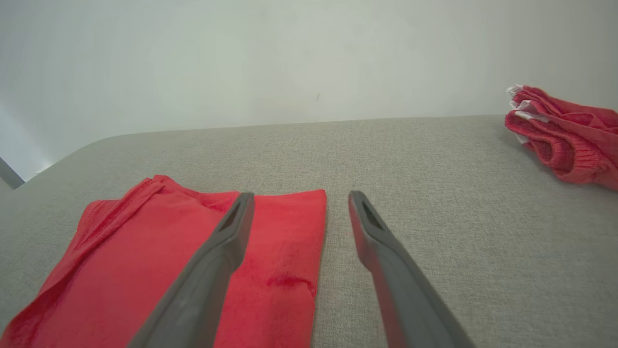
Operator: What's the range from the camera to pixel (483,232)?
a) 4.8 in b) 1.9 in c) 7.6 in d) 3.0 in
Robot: c
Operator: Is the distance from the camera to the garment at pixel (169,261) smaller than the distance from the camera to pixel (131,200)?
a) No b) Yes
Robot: b
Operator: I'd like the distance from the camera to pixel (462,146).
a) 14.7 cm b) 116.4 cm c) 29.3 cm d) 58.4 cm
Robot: c
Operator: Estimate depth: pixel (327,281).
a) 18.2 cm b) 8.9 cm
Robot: a
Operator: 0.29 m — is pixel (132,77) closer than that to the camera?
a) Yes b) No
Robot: b
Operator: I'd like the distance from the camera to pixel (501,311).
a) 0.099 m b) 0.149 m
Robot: b
